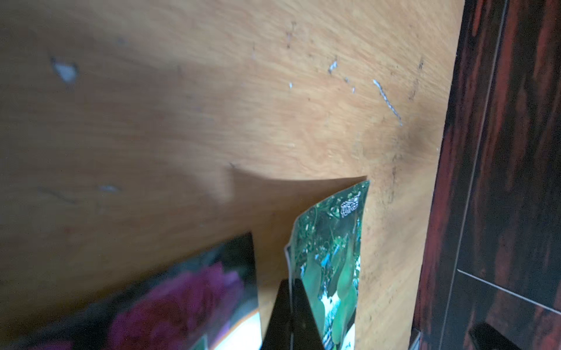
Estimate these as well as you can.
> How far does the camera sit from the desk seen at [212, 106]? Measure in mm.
69 mm
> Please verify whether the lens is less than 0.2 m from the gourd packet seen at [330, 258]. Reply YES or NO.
YES
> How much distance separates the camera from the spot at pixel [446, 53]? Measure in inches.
9 in
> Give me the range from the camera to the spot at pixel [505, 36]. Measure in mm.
277 mm
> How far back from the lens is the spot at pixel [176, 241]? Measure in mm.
69 mm
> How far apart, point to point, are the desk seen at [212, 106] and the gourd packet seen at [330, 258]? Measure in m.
0.11 m
